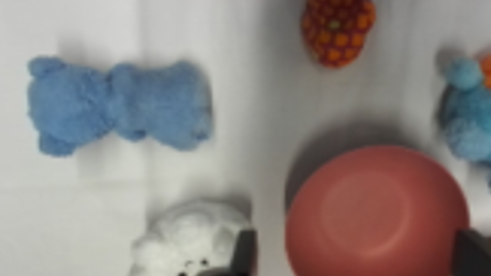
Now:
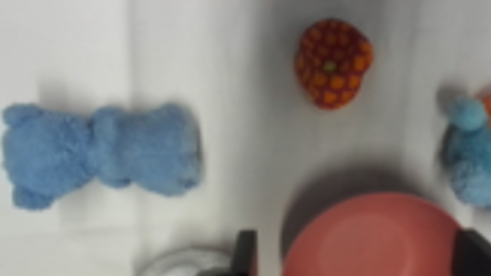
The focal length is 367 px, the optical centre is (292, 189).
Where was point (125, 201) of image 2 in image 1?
[140, 154]
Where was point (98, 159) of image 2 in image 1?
[116, 110]
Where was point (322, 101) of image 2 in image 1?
[326, 59]
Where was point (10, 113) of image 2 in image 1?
[35, 65]
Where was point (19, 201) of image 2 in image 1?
[44, 147]
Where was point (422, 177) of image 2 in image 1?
[420, 133]
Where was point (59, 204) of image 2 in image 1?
[79, 153]
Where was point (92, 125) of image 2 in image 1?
[110, 79]
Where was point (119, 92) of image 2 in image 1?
[134, 51]
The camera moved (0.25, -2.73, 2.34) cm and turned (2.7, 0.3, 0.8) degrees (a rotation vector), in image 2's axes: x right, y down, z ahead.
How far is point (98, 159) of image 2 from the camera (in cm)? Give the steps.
Match in image 1: (116, 110)
Lens distortion: small
With the camera's turn undone = (116, 110) rotated by (-2.7, -0.3, -0.8) degrees = (114, 130)
Parallax in y = 130 − 159 = -29 px
Pixels from centre = 130 − 189 = -59 px
Depth = (focal length × move down − pixels from centre × move ahead) ÷ parallax = (367 × (-2.73) − (-59) × 2.34) ÷ (-29) = (-1001.91 − (-138.06)) ÷ (-29) = -863.85 ÷ (-29) = 29.8 cm
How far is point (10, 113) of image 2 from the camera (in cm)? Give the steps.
Match in image 1: (35, 65)
Lens distortion: small
With the camera's turn undone = (35, 65) rotated by (-2.7, -0.3, -0.8) degrees = (34, 87)
Parallax in y = 87 − 113 = -26 px
Pixels from centre = 87 − 189 = -102 px
Depth = (focal length × move down − pixels from centre × move ahead) ÷ parallax = (367 × (-2.73) − (-102) × 2.34) ÷ (-26) = (-1001.91 − (-238.68)) ÷ (-26) = -763.23 ÷ (-26) = 29.4 cm
